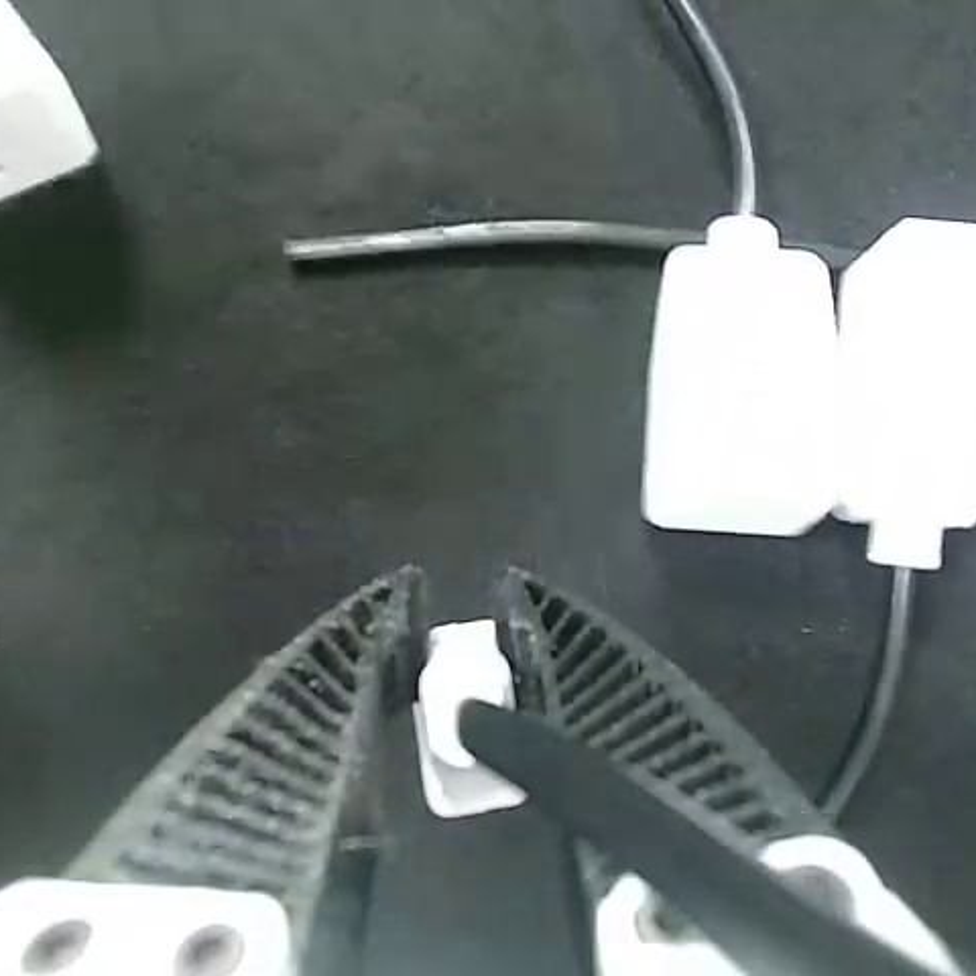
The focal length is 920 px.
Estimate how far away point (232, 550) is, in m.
0.17
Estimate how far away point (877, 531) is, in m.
0.15
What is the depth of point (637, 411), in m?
0.18
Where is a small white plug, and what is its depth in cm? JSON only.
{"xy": [741, 364], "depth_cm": 15.5}
